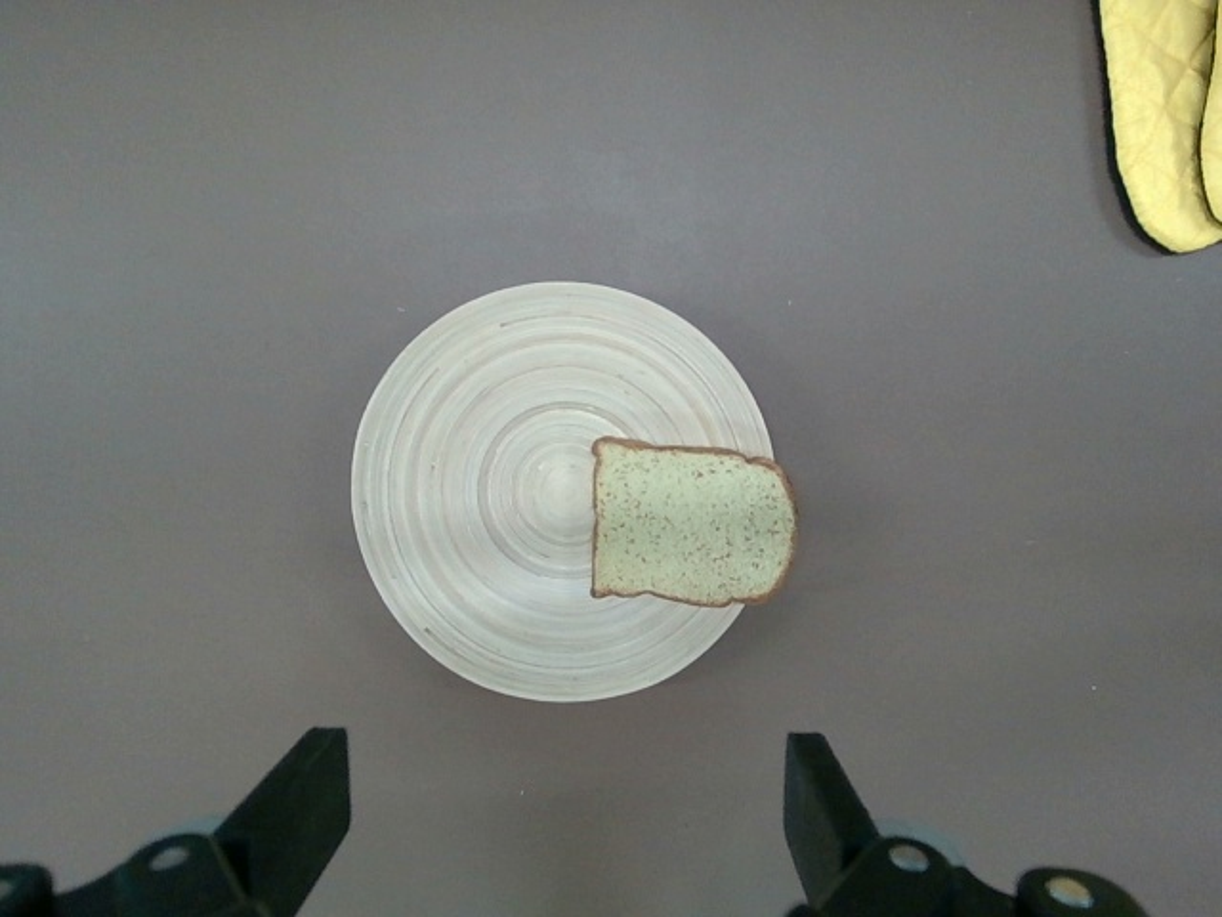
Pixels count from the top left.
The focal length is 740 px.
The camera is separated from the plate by 54 centimetres.
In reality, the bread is 14 centimetres wide.
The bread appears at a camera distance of 51 centimetres.
